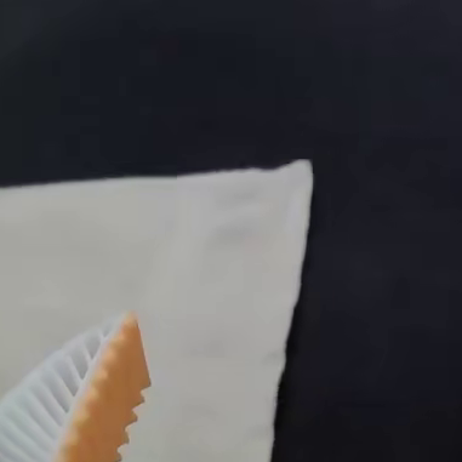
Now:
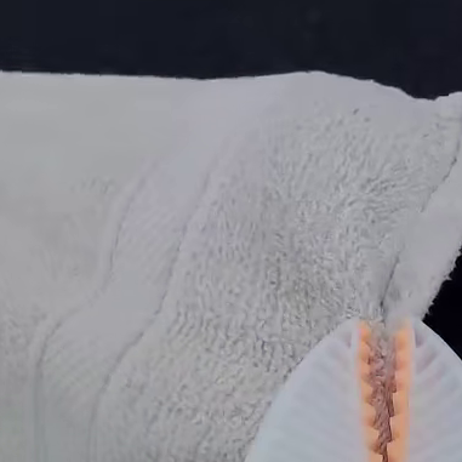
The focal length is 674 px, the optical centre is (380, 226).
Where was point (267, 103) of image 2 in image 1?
[199, 199]
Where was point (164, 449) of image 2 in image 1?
[175, 360]
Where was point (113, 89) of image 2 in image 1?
[110, 206]
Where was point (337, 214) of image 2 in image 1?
[241, 237]
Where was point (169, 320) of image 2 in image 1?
[168, 303]
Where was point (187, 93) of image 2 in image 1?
[154, 202]
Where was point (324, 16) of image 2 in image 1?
[219, 153]
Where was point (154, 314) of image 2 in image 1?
[159, 303]
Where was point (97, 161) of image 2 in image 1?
[110, 243]
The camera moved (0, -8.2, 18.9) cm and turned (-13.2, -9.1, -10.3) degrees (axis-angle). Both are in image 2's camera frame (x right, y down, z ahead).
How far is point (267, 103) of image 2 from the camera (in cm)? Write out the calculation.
Same point in image 1: (199, 199)
Lens distortion: too large to triangulate
Depth ≈ 19.8 cm
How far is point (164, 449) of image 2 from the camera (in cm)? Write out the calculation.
Same point in image 1: (175, 360)
Lens distortion: too large to triangulate
Depth ≈ 15.9 cm
